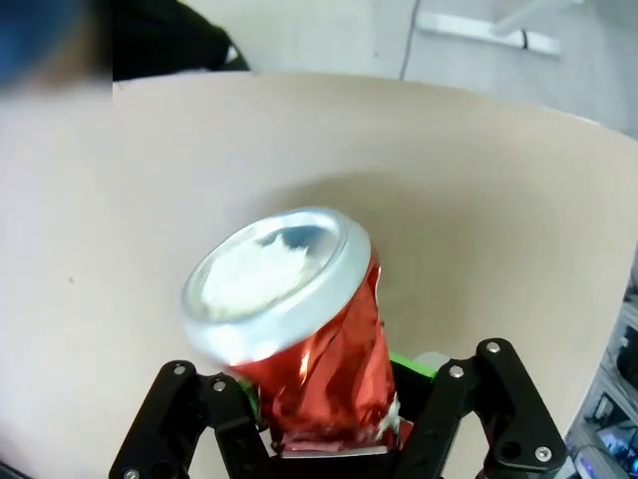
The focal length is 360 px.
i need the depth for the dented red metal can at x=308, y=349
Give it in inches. 3.8 in
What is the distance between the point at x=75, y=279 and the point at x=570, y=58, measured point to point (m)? 1.264 m
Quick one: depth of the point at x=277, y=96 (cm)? 13.2 cm
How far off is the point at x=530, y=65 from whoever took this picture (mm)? 835 mm
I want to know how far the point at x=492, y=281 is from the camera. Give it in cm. 15.1 cm
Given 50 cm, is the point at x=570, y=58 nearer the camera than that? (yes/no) No
